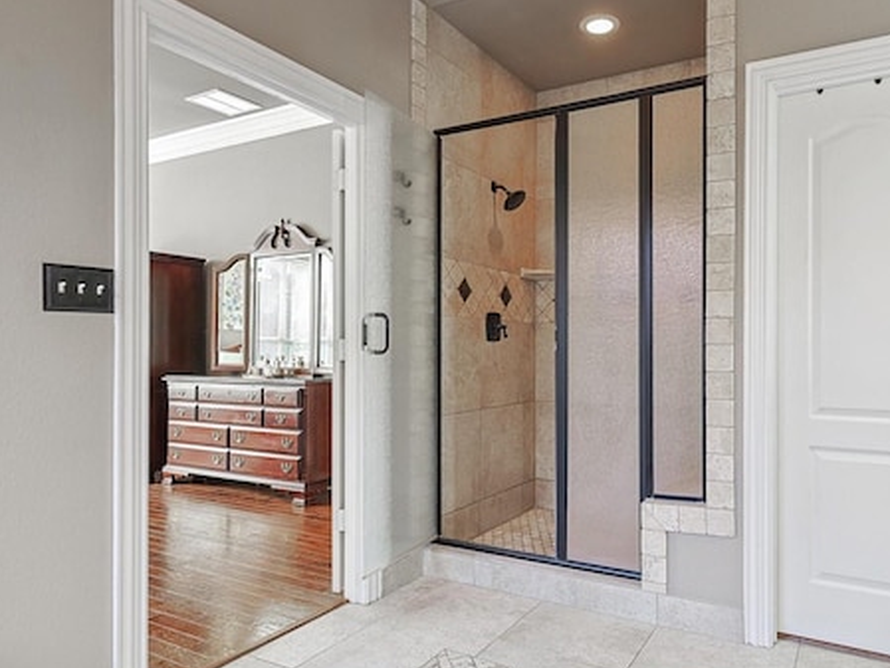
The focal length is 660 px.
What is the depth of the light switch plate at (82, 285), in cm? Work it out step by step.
Edge pixels: (41, 288), (114, 288)
True size ≈ 18.9 cm
Size in pixels = 114 − 41 = 73 px
Distance from the camera = focal length × true size ÷ size in pixels = 660 × 18.9 ÷ 73 = 170.9 cm
